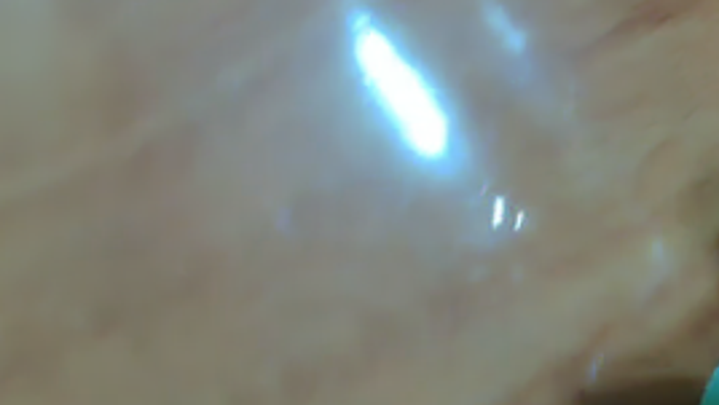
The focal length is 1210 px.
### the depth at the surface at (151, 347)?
39.1 cm.

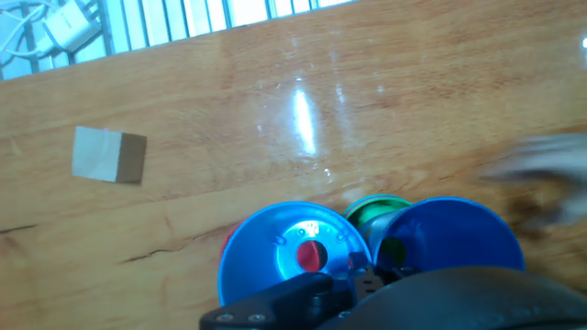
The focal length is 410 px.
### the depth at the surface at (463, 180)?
41.8 cm.

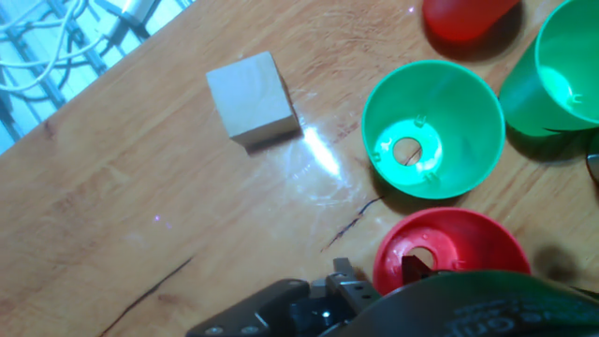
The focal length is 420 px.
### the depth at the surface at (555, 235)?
30.7 cm.

